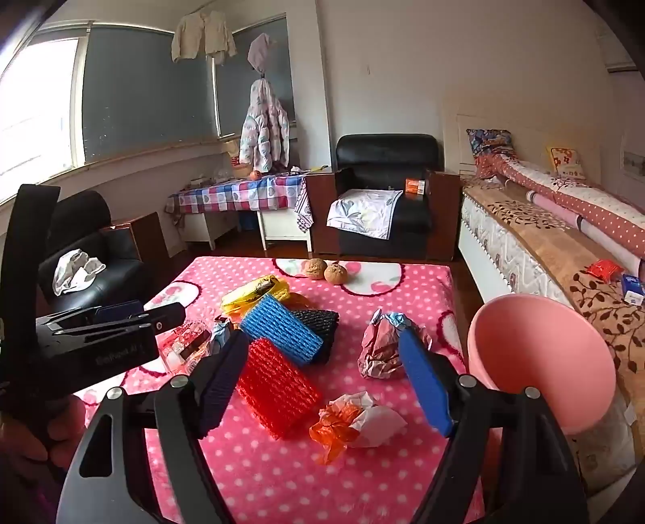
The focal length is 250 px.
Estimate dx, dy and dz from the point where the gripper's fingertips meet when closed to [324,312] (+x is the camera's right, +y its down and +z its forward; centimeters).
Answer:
(0.0, 2.1, 17.7)

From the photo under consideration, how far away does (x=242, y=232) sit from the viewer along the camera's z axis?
2257 mm

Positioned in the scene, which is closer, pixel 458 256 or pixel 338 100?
pixel 458 256

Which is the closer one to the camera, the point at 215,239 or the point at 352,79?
the point at 352,79

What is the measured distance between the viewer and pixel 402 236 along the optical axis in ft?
4.623

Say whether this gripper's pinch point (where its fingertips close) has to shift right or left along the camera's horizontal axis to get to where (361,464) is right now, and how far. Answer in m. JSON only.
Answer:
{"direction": "right", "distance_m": 0.029}

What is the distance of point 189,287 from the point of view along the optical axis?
16.96 inches

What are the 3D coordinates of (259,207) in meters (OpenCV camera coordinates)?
(-0.439, -0.394, 1.620)

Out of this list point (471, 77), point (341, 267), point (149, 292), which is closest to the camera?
point (341, 267)

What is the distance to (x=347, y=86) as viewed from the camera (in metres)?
1.685

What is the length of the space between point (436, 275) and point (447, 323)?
0.124 metres

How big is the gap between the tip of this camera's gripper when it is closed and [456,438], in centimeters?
8.9

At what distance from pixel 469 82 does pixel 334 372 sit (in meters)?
2.265

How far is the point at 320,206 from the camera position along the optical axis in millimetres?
1485

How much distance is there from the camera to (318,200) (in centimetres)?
147.3

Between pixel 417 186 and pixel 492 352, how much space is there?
1.484m

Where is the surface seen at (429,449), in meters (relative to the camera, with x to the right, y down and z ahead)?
(0.088, 0.152, 0.151)

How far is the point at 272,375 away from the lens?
213 millimetres

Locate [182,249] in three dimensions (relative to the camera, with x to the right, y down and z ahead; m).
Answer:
(-1.302, -0.148, 2.027)

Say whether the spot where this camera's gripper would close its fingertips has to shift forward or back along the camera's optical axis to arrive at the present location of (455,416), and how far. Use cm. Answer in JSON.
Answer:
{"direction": "back", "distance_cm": 7.1}

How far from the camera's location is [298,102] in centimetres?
177.2

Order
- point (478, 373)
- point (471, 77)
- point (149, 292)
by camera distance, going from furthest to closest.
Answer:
point (471, 77)
point (149, 292)
point (478, 373)

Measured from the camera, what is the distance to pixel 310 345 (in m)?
0.250

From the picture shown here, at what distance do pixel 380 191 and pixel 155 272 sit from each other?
1.414 meters

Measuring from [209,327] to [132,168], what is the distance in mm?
1876

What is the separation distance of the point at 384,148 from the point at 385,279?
5.338 ft

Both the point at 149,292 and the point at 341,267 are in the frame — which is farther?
the point at 149,292
